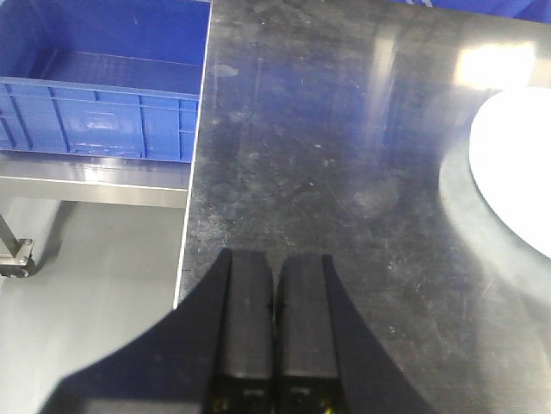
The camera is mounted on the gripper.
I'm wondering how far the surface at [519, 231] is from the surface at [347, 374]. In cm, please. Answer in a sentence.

Measured point to point, the surface at [347, 374] and the surface at [519, 231] are 27.2 cm apart.

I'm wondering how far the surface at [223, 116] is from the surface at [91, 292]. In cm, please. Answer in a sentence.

Measured point to point, the surface at [91, 292] and the surface at [223, 116] are 87.0 cm apart.

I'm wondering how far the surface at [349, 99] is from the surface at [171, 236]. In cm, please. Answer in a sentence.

Measured point to point, the surface at [171, 236] and the surface at [349, 99] are 90.3 cm apart.

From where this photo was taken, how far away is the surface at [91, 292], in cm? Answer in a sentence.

The depth of the surface at [91, 292] is 104.8 cm.

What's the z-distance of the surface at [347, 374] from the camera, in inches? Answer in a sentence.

The estimated depth of the surface at [347, 374] from the camera is 2.9 in.

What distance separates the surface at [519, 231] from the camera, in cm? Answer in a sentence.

The estimated depth of the surface at [519, 231] from the camera is 29.4 cm.

